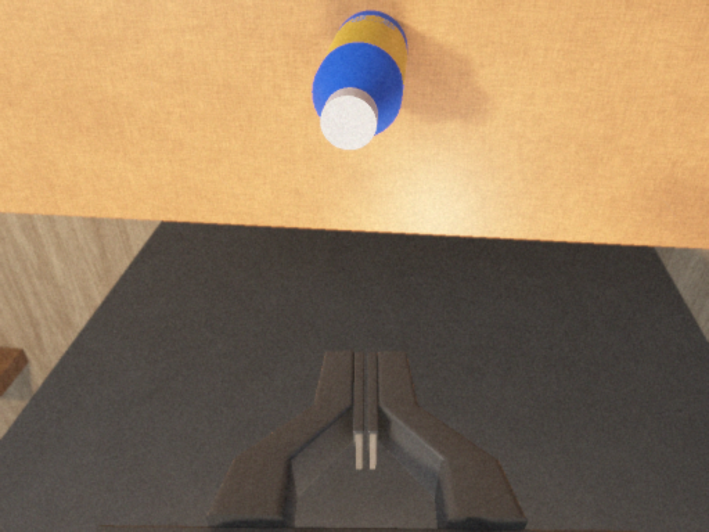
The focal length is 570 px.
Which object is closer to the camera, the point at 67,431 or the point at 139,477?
the point at 139,477

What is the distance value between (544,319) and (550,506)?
13.54 inches

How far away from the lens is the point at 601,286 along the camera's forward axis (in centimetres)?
101.2

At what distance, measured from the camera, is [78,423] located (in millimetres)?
775

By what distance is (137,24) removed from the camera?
42.3 centimetres

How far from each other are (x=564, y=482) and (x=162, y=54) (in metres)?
0.644

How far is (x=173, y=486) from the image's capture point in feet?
2.282

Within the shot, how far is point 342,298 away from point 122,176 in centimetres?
53.8

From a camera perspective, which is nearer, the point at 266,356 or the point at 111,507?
the point at 111,507

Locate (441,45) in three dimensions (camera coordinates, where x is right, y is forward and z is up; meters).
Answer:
(0.062, 0.409, 0.159)

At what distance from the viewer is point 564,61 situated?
40.6 cm

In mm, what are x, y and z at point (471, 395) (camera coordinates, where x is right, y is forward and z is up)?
(167, 809, -185)

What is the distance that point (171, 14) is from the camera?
0.417 m

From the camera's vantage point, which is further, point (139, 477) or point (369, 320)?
point (369, 320)

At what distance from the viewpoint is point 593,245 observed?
1.116m

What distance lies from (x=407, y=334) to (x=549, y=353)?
0.219 metres

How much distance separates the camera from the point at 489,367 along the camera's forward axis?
33.58 inches
